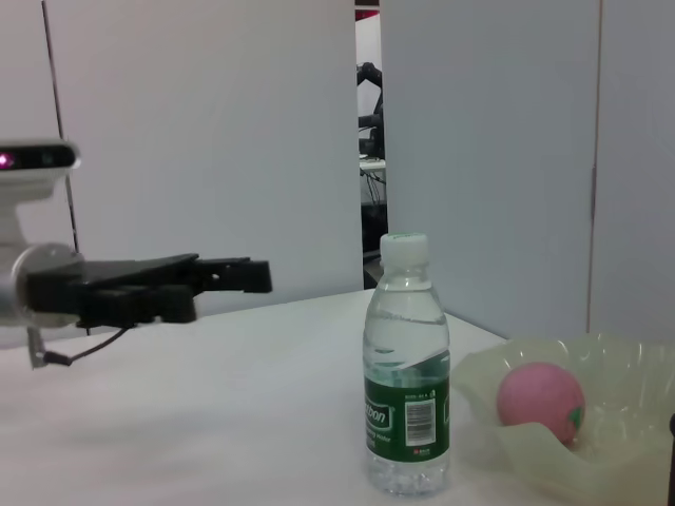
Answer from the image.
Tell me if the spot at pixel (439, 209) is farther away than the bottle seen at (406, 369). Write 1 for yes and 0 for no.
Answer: 1
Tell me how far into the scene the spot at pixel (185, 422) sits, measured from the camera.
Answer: ~558 mm
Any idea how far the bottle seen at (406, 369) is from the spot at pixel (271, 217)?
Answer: ~513 mm
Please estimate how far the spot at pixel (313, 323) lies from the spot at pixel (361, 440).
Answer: ~309 mm
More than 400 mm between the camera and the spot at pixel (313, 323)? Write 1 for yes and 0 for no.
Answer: 1
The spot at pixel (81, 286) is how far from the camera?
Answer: ~408 mm
